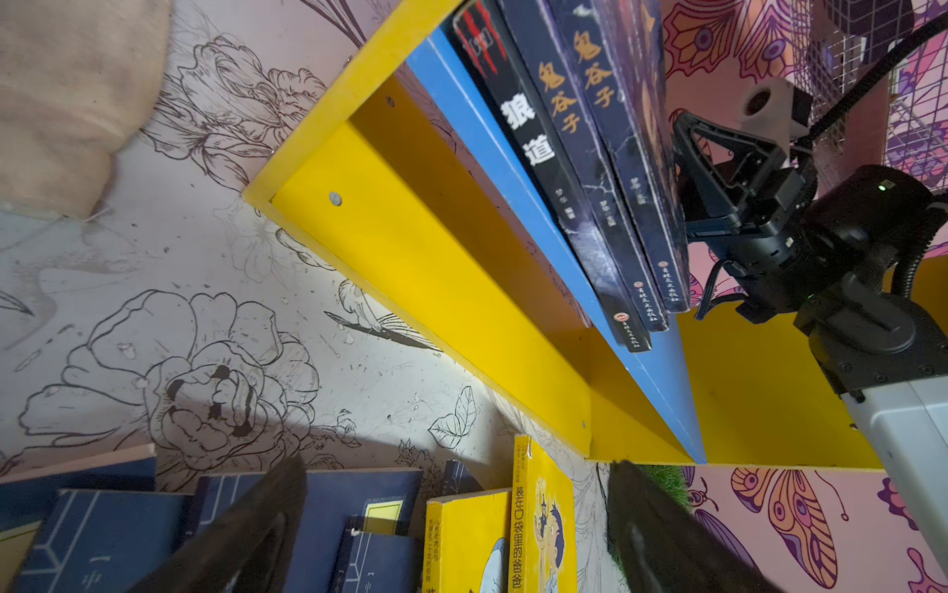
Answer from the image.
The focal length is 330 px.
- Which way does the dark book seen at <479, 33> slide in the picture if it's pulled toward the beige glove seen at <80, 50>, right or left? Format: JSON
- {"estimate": "left"}
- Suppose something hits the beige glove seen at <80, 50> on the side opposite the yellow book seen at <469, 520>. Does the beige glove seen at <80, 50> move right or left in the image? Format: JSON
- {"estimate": "right"}
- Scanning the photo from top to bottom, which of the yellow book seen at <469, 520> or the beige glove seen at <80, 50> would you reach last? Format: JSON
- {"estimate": "the yellow book"}
